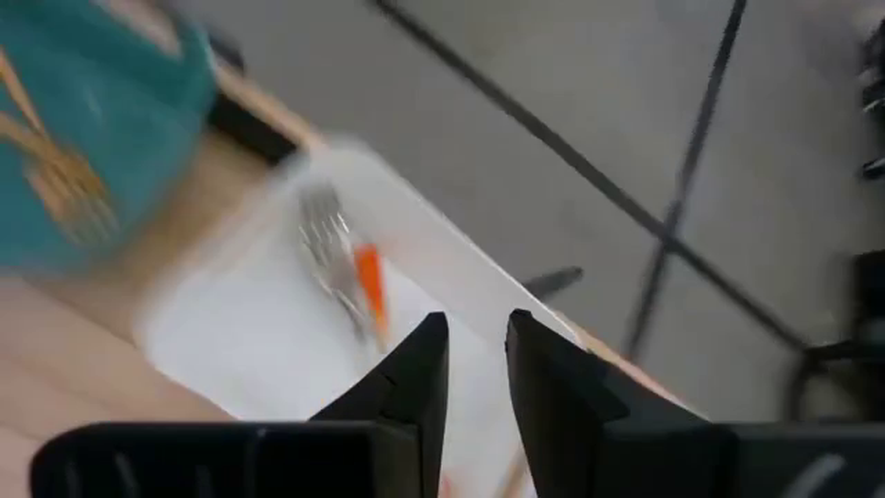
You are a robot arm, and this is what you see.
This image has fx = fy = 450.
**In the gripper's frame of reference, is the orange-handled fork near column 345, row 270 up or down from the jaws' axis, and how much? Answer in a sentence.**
The up/down offset of the orange-handled fork near column 345, row 270 from the tool axis, in the gripper's frame, is 5.3 centimetres down.

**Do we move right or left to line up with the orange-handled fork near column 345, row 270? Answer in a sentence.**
From the hand's current position, the orange-handled fork near column 345, row 270 is to the left.

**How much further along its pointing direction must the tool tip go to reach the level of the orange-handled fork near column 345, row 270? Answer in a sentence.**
Only counting the approach direction, the orange-handled fork near column 345, row 270 is forward of the fingertip plane by 16.1 centimetres.

